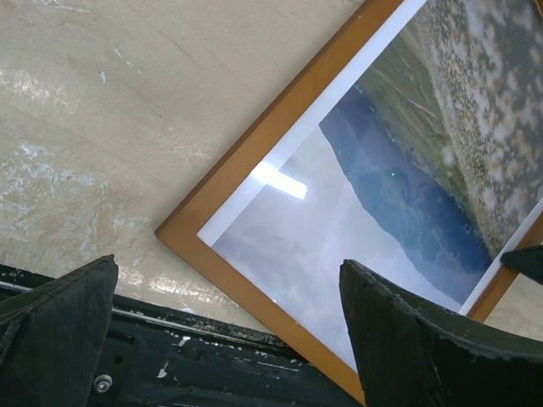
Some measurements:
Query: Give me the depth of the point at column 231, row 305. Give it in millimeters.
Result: 304 mm
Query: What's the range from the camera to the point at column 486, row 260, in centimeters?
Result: 41.1 cm
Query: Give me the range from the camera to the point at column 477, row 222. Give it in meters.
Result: 0.397 m
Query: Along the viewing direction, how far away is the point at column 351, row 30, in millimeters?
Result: 304 mm
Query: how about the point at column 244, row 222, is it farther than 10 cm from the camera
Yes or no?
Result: yes
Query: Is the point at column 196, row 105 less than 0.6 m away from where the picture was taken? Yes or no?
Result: yes
